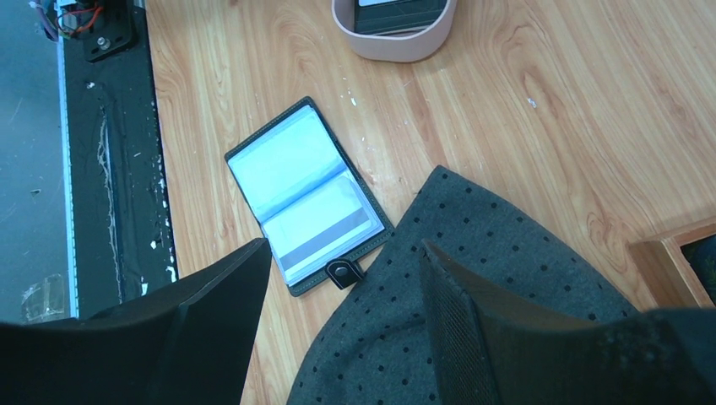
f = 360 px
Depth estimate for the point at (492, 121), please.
Close to 301 mm.
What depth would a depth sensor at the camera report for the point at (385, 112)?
Roughly 328 mm from the viewpoint.
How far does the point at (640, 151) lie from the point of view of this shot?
Estimated at 268 mm.
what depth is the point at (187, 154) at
About 376 mm from the camera.
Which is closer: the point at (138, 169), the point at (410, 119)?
The point at (410, 119) is closer.
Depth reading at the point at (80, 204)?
The camera is 397 mm from the point at (80, 204).
